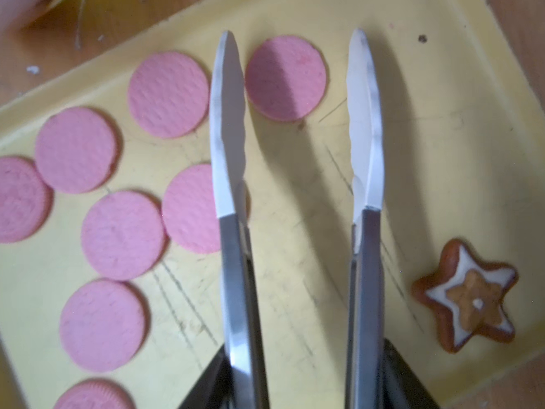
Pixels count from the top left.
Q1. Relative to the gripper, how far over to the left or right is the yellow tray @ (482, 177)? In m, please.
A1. Right: 0.096 m.

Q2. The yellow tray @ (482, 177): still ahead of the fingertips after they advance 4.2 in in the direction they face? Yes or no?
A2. No.

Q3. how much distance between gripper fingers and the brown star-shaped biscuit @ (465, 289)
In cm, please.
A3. Approximately 8.7 cm.

